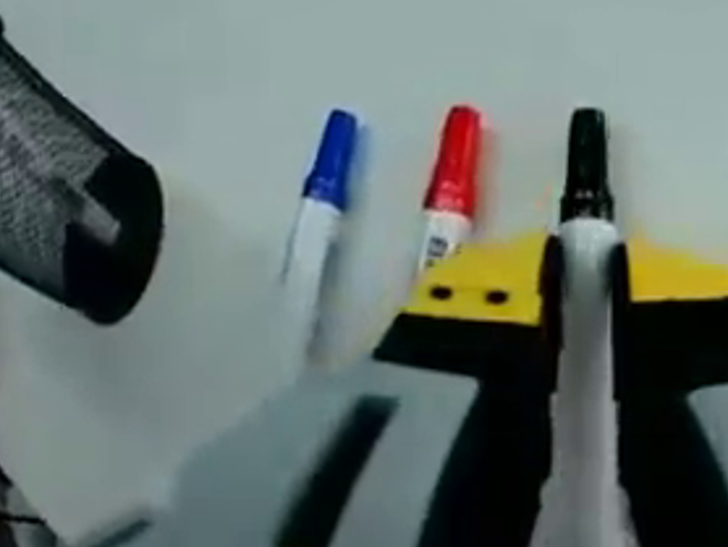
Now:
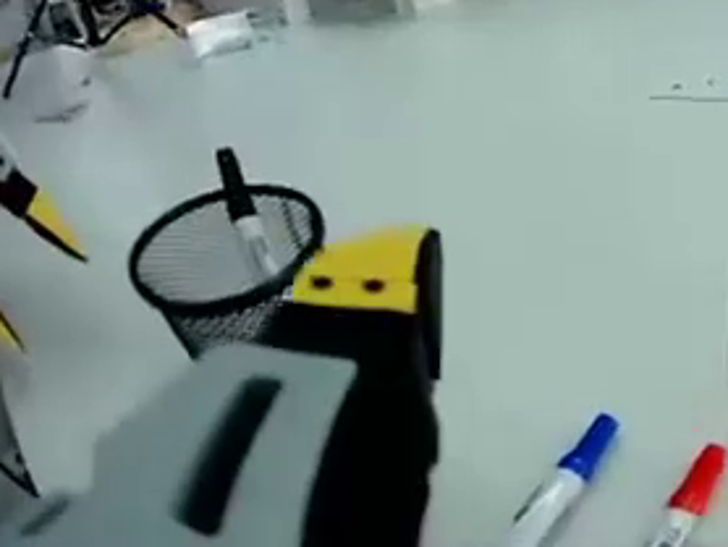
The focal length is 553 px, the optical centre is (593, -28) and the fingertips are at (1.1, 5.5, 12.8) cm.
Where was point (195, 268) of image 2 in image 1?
out of view
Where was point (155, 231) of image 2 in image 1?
out of view
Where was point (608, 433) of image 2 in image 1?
[348, 133]
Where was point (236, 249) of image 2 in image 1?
[5, 155]
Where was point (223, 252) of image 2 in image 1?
out of view
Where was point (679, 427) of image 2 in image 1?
[424, 103]
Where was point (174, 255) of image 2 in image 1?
out of view
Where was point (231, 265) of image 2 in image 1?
[8, 174]
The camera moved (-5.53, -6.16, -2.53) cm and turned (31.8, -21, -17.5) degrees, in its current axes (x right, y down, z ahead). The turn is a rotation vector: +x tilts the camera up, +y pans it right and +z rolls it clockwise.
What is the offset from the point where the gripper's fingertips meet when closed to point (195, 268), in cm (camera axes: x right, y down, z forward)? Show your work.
In image 1: out of view, so can't triangulate
Estimated depth: about 16.2 cm
Right of the camera: about -16.8 cm
Down from the camera: about 12.5 cm
From the fingertips = (right, down, depth) - fingertips = (-16.8, 12.5, 16.2) - (1.1, 5.5, 12.8) = (-17.9, 7.0, 3.4) cm
Between the fingers? no
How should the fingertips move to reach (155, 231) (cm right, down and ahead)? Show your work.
In image 1: out of view, so can't triangulate
Estimated depth: about 15.2 cm
Right of the camera: about -17.8 cm
Down from the camera: about 10.6 cm
From the fingertips = (right, down, depth) - fingertips = (-17.8, 10.6, 15.2) - (1.1, 5.5, 12.8) = (-18.9, 5.1, 2.4) cm
Between the fingers? no
